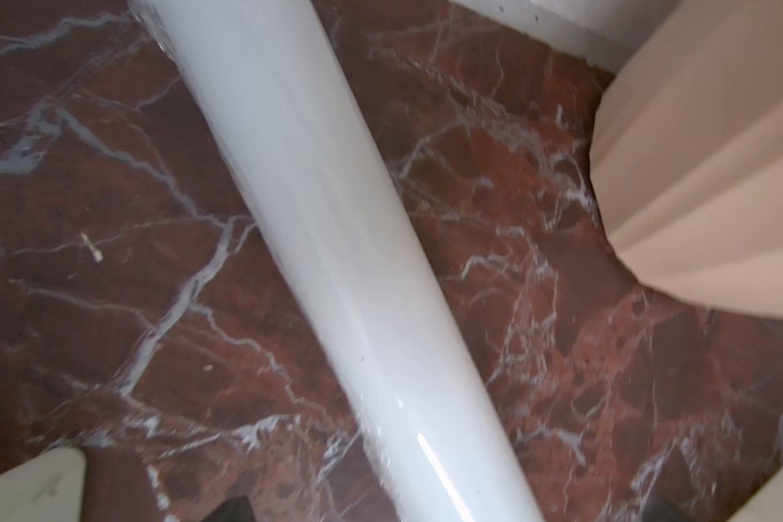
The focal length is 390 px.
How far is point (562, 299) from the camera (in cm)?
23.4
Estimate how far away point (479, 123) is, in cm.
21.9
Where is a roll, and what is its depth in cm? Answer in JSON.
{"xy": [323, 238], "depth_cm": 14.5}
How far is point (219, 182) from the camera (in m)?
0.18
